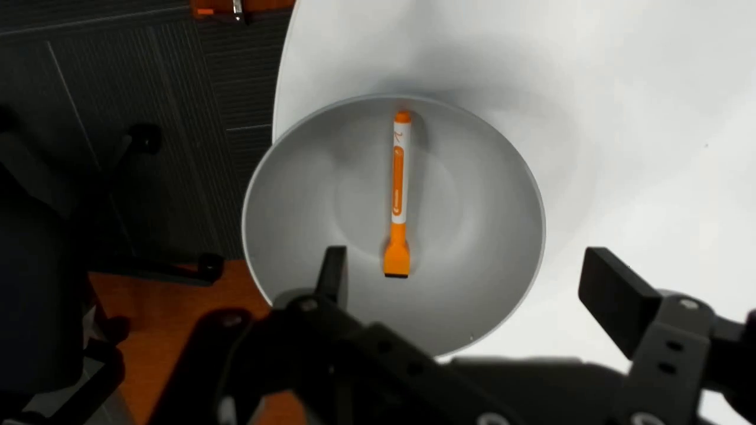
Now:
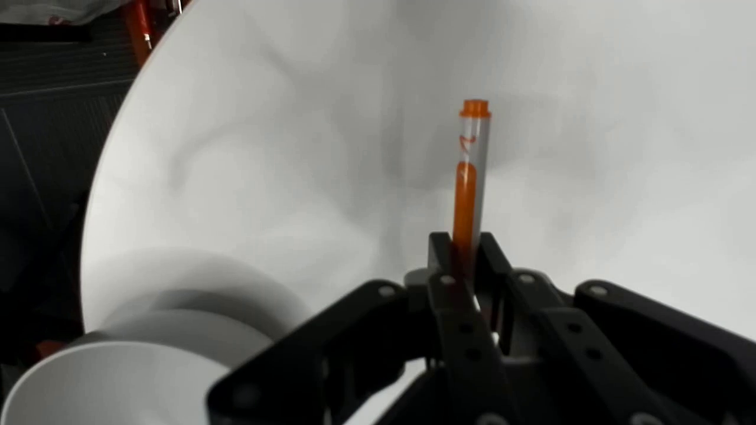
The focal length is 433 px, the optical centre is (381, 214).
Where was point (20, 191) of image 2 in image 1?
[67, 129]
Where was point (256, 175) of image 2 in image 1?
out of view
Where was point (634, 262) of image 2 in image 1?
out of view
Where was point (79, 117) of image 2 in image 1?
[126, 48]
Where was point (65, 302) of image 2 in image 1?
[115, 242]
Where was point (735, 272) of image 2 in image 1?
out of view
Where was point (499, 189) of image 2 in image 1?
out of view
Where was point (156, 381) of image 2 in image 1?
[341, 198]
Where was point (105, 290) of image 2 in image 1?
[298, 103]
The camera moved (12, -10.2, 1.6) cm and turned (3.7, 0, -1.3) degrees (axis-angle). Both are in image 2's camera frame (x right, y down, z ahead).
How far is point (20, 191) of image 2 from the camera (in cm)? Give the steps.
In image 1: (67, 129)
Lens distortion: small
With the camera's turn undone = (67, 129) rotated by (-3.7, 0, 1.3) degrees = (72, 151)
Disparity in x = 72 - 20 = 52 px
Pixels from centre = 72 - 381 = -309 px
Depth = (focal length * move right - pixels from centre * move ahead) / disparity = (433 * 12 - (-309) * 1.6) / 52 = (5196 - (-494.4)) / 52 = 5690.4 / 52 = 109.4 cm
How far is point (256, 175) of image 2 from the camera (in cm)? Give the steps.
In image 1: out of view, so can't triangulate
Estimated depth ≈ 23.5 cm
